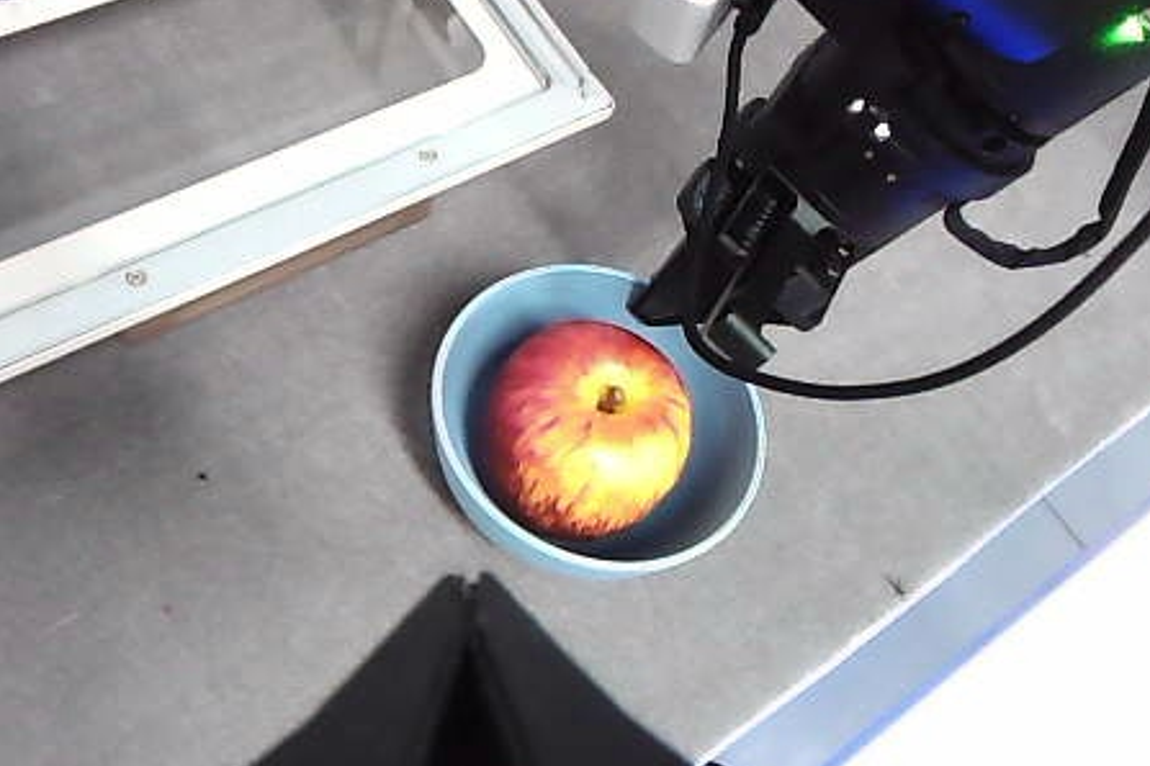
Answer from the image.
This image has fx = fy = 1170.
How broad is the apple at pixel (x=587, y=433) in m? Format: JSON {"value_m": 0.071}
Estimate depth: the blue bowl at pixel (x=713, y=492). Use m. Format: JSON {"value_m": 0.418}
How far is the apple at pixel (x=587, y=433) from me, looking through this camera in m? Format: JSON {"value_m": 0.395}
